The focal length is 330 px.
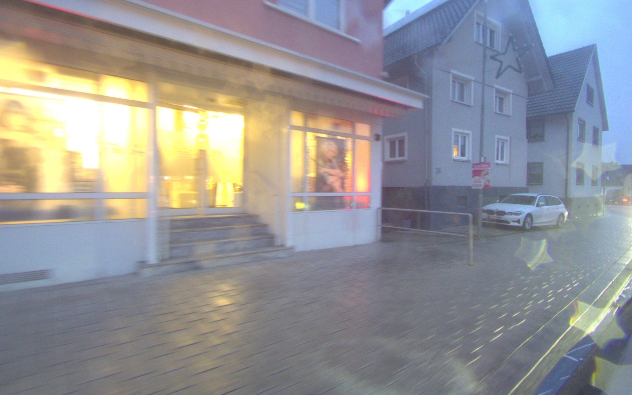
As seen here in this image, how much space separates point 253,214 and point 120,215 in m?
2.58

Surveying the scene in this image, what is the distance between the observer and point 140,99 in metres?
5.00

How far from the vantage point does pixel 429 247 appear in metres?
8.03

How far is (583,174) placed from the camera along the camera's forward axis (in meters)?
22.2

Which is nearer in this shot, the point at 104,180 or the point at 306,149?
the point at 104,180

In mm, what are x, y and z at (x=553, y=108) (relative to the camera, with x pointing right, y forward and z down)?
(15280, 20688, -5204)

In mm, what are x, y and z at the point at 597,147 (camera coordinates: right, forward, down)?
(20644, 23626, -3180)

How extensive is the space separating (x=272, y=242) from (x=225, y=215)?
120 centimetres

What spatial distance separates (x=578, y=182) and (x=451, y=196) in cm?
1330

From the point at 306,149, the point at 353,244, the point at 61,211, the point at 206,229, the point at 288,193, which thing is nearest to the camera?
the point at 61,211

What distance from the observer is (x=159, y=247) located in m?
5.14

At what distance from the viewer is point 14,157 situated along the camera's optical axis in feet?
13.7

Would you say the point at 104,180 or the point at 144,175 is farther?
the point at 144,175

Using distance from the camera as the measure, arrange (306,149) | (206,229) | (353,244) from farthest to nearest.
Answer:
(353,244)
(306,149)
(206,229)

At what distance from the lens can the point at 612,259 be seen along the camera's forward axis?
745 centimetres

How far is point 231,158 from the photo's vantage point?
706 cm

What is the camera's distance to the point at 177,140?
6.39m

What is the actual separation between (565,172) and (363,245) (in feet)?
64.2

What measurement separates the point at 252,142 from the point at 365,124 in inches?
115

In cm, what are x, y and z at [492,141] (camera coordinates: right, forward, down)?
(833, 1507, -232)

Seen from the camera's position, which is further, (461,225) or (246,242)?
(461,225)

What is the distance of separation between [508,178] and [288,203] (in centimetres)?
1380

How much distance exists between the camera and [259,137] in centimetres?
695
